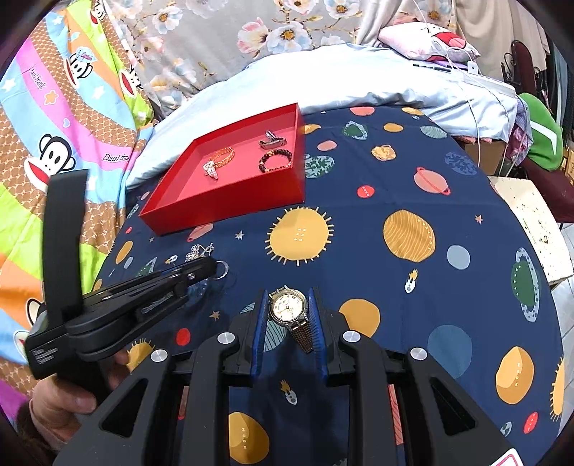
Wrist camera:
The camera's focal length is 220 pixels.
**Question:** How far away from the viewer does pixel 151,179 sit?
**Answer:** 0.502 m, roughly.

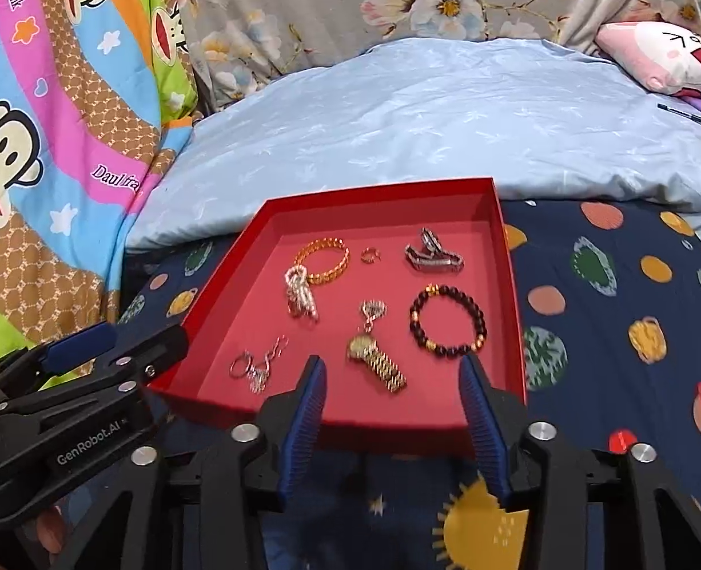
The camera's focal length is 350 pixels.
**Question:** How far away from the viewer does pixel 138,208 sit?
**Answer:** 0.509 m, roughly.

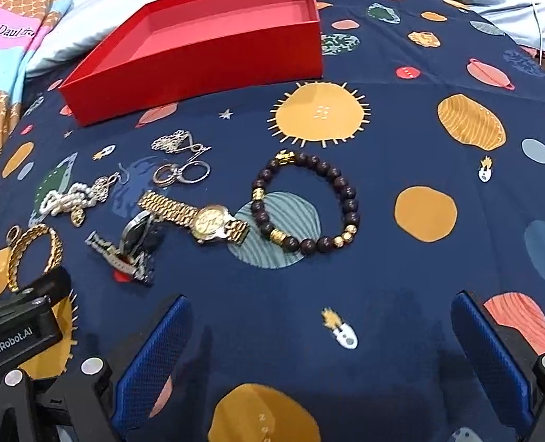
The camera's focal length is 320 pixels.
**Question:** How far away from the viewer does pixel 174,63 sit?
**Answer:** 0.226 m, roughly.

